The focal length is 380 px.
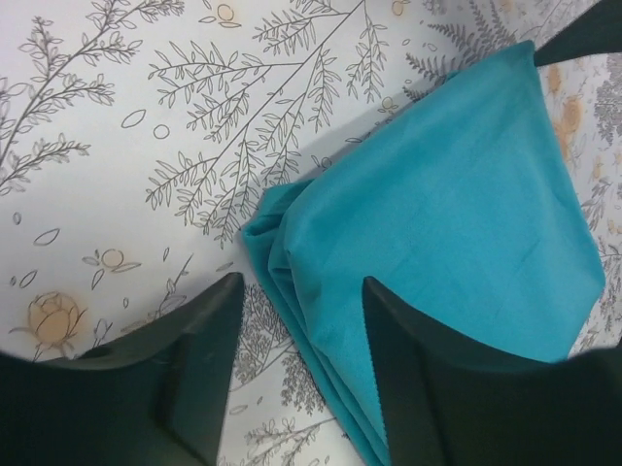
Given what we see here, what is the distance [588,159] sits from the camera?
1.119 ft

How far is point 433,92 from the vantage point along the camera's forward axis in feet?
0.70

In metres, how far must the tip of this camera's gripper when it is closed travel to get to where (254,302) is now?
0.04

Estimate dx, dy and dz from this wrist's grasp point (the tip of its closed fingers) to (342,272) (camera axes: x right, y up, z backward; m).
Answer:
(0.020, 0.001, -0.033)

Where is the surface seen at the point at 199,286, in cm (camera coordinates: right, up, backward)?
(-4.6, -2.2, -16.8)

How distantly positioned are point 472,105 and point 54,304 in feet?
0.77

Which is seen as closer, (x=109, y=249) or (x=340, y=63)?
(x=109, y=249)

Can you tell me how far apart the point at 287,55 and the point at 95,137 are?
9.6 centimetres

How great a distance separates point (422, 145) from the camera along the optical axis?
20.4 centimetres

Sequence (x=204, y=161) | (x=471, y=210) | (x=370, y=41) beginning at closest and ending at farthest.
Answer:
(x=204, y=161) → (x=370, y=41) → (x=471, y=210)

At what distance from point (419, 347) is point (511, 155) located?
217 mm

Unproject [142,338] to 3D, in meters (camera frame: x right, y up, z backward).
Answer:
(-0.035, -0.022, -0.083)

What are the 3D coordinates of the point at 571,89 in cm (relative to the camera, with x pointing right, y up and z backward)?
(22.9, 12.5, -32.1)

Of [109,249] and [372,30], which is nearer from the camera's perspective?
[109,249]

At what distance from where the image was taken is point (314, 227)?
16.8 cm

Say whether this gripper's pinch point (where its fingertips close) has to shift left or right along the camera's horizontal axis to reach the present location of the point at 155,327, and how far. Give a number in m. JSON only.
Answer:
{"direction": "left", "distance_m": 0.034}

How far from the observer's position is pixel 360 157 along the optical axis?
0.600 feet

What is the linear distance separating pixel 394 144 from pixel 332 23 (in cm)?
7.1

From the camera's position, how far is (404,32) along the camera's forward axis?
0.22 metres

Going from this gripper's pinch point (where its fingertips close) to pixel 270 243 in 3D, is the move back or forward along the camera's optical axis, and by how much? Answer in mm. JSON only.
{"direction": "forward", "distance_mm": 28}

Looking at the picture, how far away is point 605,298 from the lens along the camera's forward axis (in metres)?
0.37

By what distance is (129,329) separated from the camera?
0.15 metres

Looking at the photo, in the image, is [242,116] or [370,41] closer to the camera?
[242,116]

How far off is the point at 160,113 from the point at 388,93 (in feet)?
0.42

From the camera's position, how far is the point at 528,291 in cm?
26.2

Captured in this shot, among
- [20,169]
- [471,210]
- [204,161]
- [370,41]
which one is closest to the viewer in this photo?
[20,169]

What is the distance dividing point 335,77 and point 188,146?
0.288ft
